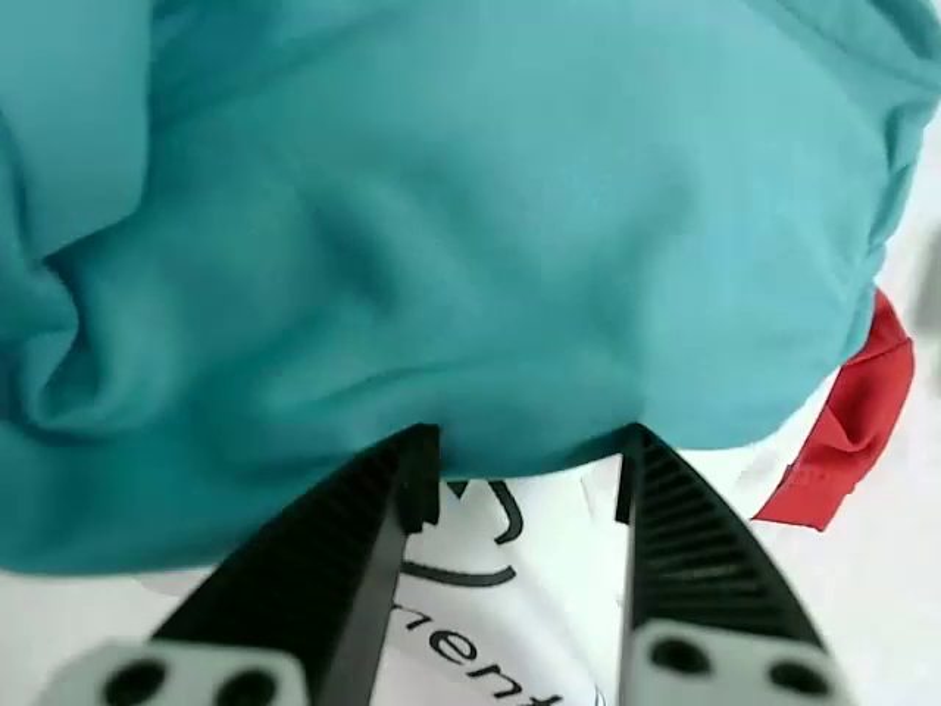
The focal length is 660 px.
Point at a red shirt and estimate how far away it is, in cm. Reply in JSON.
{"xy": [844, 427], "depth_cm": 20.4}
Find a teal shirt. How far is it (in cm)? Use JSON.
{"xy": [441, 221], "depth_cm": 14.2}
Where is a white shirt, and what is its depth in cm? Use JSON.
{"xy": [516, 587], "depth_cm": 16.0}
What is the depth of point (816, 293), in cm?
15.6
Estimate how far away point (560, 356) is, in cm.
14.1
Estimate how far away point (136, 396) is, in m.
0.14
